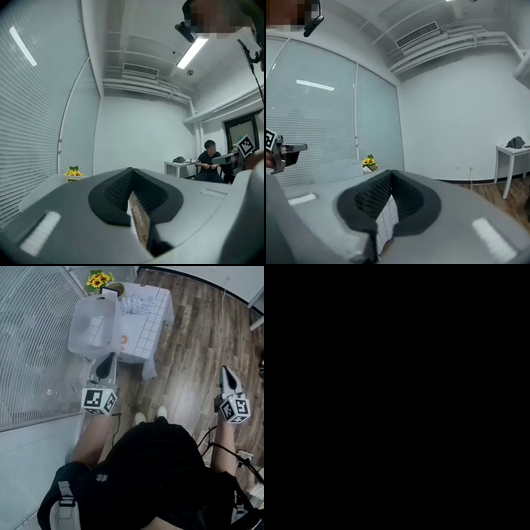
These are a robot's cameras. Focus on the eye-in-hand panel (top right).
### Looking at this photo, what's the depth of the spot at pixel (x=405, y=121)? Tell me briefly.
Around 6.9 ft.

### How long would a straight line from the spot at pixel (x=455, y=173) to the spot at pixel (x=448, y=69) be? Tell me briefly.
Around 7.6 ft.

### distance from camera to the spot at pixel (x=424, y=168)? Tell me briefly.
About 6.0 ft from the camera.

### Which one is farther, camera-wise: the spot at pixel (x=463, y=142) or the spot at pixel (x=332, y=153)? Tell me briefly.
Looks like the spot at pixel (x=463, y=142).

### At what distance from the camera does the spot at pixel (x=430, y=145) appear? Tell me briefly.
5.9 ft or so.

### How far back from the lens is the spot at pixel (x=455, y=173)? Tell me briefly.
Depth: 5.0 ft.

